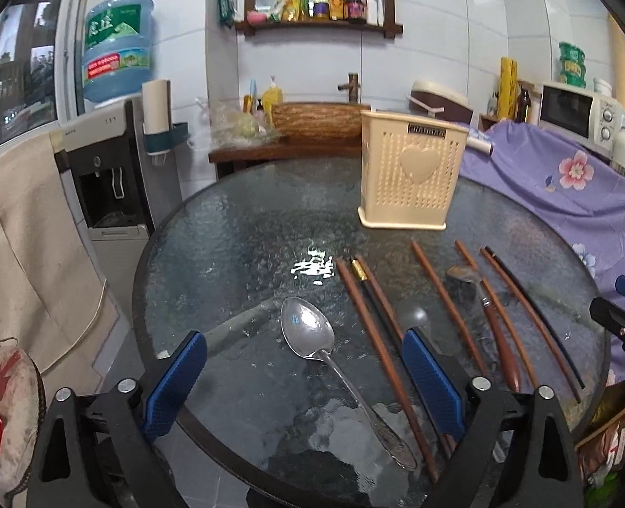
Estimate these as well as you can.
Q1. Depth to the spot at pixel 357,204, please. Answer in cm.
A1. 42.7

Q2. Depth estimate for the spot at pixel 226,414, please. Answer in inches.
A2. 5.8

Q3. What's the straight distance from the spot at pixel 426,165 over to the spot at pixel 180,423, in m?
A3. 0.372

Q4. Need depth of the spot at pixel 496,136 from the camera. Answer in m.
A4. 0.886

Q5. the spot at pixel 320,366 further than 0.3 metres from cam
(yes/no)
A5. No.

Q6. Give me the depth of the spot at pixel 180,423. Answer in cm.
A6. 13.4

